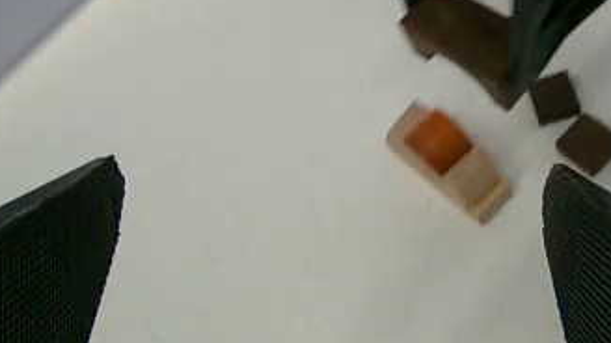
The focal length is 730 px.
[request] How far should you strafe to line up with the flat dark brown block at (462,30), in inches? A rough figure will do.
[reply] Compared with the fingertips, the flat dark brown block at (462,30) sits off to the side by 2 in right.
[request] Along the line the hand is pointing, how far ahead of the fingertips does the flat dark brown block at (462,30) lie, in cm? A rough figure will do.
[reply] The flat dark brown block at (462,30) lies ahead of the gripper tips, along the gripper axis, by 15 cm.
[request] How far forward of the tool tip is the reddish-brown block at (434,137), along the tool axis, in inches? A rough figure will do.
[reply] Along where the gripper points, the separation between its tips and the reddish-brown block at (434,137) is 7 in.
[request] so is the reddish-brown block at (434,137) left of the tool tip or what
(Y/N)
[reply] N.
